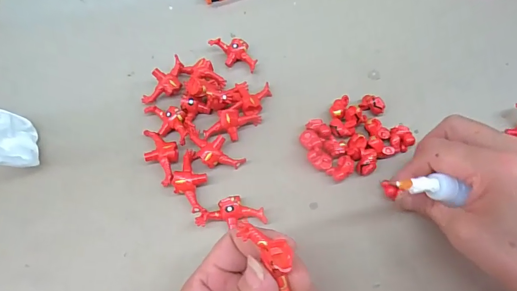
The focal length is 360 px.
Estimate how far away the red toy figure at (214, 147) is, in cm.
28.2
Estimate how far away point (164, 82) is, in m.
0.30
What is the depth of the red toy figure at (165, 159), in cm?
28.1
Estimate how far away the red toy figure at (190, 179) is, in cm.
27.1
